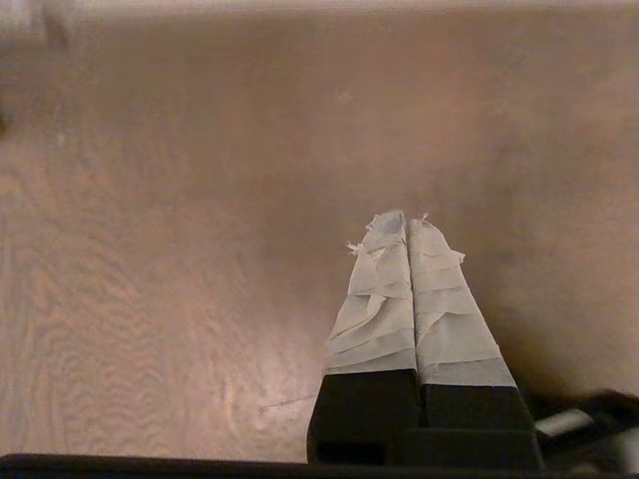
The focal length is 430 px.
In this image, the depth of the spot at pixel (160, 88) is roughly 20.6 inches.
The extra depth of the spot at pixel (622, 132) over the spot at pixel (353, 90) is 4.4 inches.
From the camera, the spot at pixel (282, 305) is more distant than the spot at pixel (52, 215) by 3.4 inches.
